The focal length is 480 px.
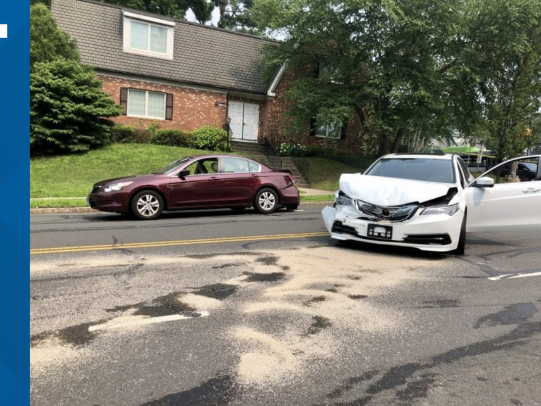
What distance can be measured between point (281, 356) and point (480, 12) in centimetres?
2246

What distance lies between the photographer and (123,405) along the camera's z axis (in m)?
2.96

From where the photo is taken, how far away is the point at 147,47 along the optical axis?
2435 centimetres

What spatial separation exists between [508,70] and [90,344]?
2648 cm

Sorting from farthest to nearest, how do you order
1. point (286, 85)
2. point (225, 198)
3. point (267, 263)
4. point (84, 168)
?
point (286, 85), point (84, 168), point (225, 198), point (267, 263)

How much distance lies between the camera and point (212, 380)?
3.25 m

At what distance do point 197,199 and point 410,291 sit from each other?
6923 millimetres

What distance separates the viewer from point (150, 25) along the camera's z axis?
24385 mm

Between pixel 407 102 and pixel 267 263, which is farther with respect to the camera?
pixel 407 102

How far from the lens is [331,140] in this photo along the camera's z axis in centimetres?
2672

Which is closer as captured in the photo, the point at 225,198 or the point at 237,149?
the point at 225,198

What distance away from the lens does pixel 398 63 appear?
20936mm

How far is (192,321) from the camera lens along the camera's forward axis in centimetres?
431

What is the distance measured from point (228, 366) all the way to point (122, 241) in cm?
511

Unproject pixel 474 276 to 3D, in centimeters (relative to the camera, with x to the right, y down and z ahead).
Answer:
(265, 96, 607)

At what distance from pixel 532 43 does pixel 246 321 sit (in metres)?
26.6

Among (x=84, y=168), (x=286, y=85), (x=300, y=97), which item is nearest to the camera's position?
(x=84, y=168)

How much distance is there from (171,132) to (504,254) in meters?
17.4

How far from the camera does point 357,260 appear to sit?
6688 mm

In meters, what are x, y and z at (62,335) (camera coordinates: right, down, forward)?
(-1.69, 1.08, 4.01)

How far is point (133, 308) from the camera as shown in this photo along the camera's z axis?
15.3 feet

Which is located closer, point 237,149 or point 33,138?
point 33,138

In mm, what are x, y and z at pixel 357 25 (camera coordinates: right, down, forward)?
(3850, -7901, 21027)
